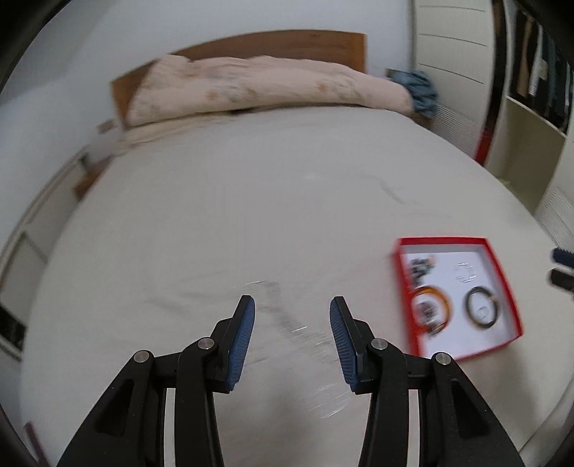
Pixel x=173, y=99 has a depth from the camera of 85 centimeters.
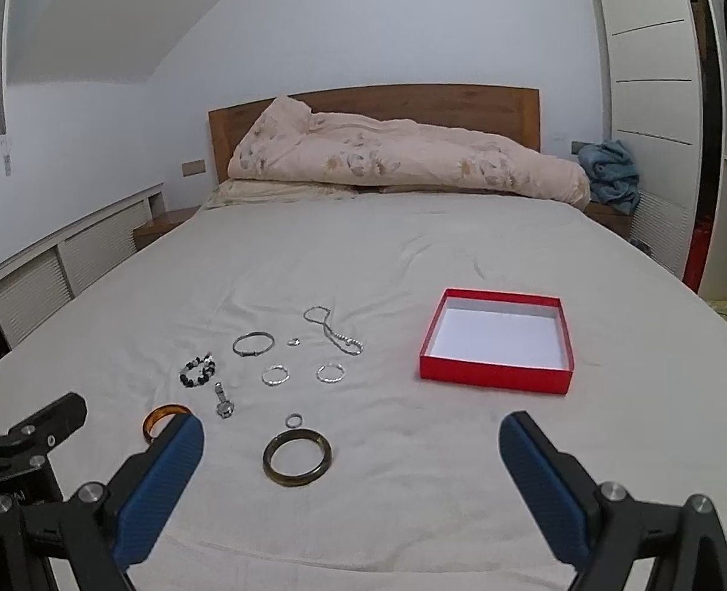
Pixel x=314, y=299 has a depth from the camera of 71 centimeters.
